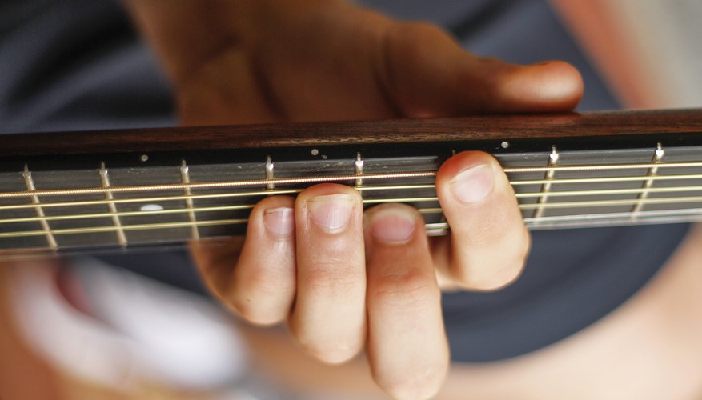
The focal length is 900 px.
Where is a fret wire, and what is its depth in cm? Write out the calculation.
Pixel: (39, 209)
Edges: (24, 166), (54, 249)
Apparent span = sqrt((54 - 24)**2 + (249 - 166)**2) = 88 px
Actual span ~ 4.2 cm
Depth = focal length * actual span / apparent span = 900 * 4.2 / 88 = 43.0 cm
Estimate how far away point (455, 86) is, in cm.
47.1
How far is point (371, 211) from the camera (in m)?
0.43
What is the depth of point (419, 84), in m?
0.50
